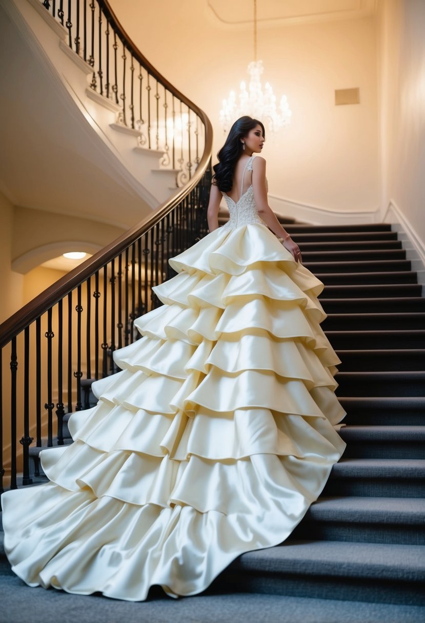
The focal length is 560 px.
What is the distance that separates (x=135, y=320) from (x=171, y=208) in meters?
1.68

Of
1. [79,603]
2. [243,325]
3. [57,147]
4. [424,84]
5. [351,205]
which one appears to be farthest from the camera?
[351,205]

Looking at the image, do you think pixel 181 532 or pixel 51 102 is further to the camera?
pixel 51 102

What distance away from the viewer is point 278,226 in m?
3.22

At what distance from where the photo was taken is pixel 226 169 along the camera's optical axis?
333cm

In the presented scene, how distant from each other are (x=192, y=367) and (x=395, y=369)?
1.80 meters

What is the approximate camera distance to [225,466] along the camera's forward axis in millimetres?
2348

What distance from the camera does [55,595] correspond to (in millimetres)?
2062

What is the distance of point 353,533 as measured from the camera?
2.29 m

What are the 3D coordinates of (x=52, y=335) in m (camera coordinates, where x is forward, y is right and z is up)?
(3.23, -0.92, -0.14)

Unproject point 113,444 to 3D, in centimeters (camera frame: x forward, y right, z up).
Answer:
(253, -45, -60)

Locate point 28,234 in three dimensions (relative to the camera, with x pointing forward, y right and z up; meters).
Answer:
(7.21, -2.35, 0.98)

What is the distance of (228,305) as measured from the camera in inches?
110

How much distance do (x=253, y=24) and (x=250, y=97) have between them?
196 cm

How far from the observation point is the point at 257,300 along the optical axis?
8.92 feet

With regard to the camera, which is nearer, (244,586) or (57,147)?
(244,586)

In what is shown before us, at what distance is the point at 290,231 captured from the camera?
258 inches

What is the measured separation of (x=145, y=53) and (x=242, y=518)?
8.60 metres

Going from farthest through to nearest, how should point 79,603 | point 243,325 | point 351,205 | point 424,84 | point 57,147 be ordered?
1. point 351,205
2. point 57,147
3. point 424,84
4. point 243,325
5. point 79,603

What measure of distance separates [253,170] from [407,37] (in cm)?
349

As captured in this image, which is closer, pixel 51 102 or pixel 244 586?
pixel 244 586

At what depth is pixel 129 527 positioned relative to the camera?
223cm

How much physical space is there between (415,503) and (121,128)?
4.82m
